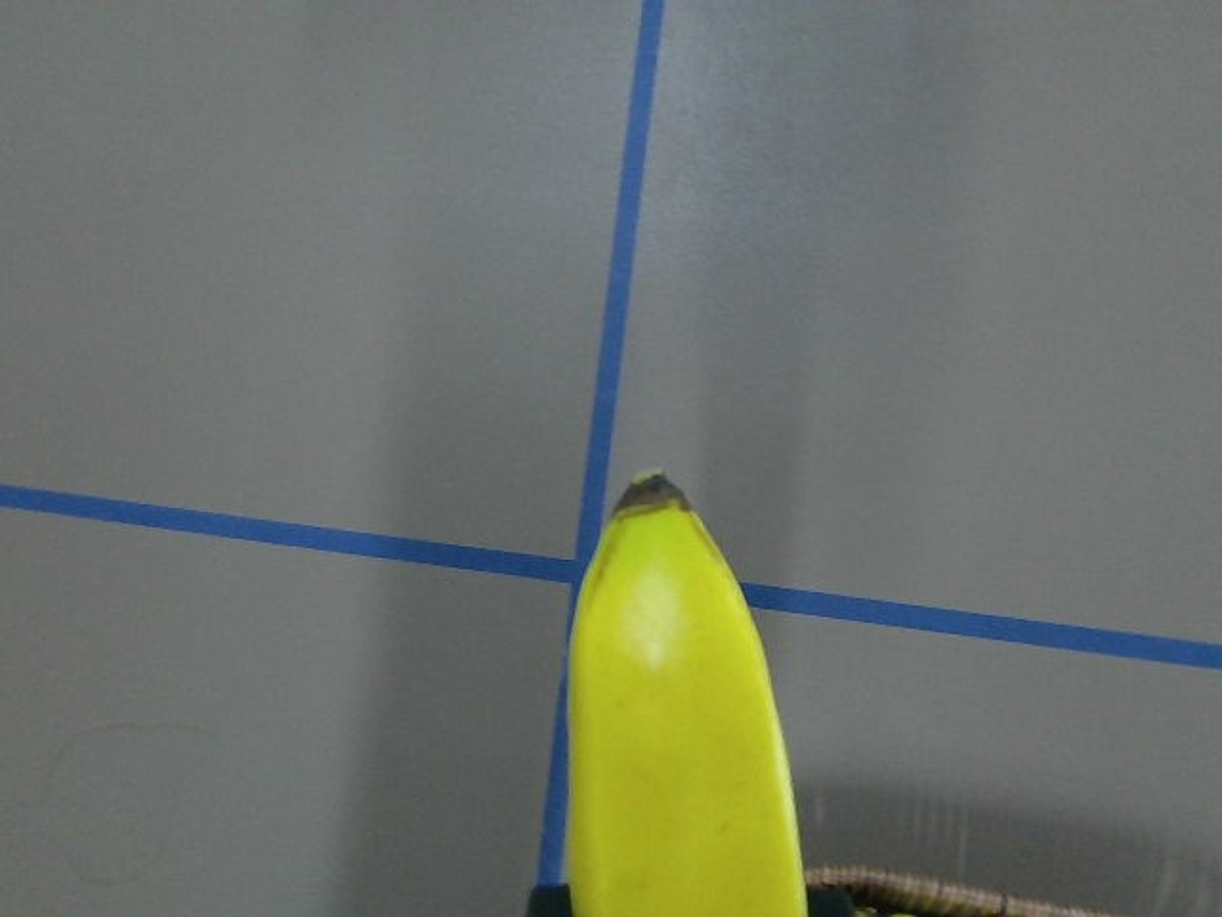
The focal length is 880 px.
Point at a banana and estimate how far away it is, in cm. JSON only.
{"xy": [680, 797], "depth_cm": 13.6}
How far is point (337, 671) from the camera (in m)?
0.39
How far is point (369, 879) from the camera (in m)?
0.38
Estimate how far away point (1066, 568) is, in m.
0.37
